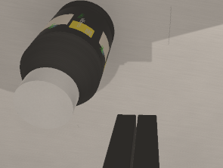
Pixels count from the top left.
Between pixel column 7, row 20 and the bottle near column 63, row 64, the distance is 0.107 meters.
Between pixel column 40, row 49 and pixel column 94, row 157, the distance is 0.176 meters.
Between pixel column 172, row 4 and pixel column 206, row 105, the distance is 0.099 meters.
